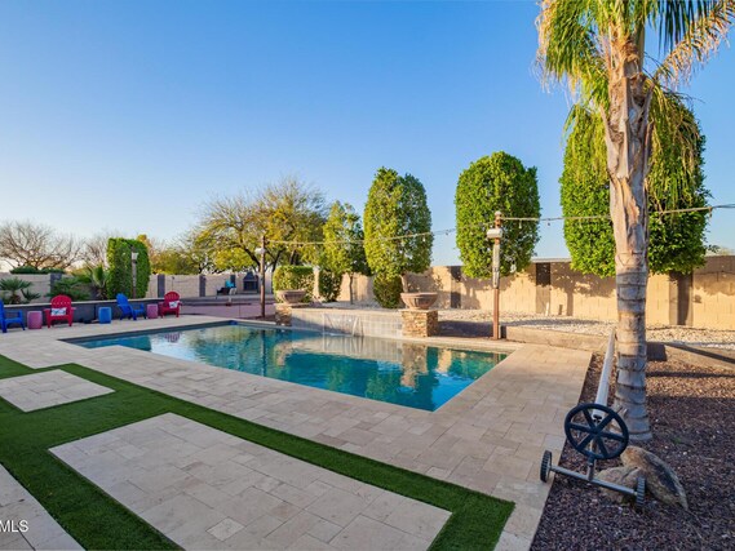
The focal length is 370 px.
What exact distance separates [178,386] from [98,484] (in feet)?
10.2

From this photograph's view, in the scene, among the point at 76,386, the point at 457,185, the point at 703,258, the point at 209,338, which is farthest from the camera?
the point at 457,185

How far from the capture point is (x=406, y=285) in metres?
16.7

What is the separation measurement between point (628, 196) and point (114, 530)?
232 inches

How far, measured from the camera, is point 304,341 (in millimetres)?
11896

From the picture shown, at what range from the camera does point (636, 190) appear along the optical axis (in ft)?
14.7

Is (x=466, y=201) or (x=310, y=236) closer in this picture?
(x=466, y=201)

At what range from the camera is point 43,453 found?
3677 mm

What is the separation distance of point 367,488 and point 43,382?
249 inches

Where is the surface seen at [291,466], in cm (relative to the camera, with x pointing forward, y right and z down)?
(357, -75, 186)

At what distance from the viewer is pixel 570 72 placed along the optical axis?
5041mm

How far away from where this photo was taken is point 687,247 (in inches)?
382

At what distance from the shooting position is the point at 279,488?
3171mm

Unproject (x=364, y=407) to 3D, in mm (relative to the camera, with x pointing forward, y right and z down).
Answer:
(5308, -50, 1888)

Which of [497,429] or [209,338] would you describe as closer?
[497,429]

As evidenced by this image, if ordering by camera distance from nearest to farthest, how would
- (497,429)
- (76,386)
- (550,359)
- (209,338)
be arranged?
(497,429) → (76,386) → (550,359) → (209,338)

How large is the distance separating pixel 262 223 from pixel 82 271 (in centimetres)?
1066

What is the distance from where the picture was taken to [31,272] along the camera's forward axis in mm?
17840

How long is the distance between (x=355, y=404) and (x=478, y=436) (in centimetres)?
179

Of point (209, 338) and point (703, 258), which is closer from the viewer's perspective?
point (703, 258)

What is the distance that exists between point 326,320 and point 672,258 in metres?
10.2

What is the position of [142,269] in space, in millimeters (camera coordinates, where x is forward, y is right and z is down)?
(18951, -11875, -337)

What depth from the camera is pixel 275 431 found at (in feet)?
14.4
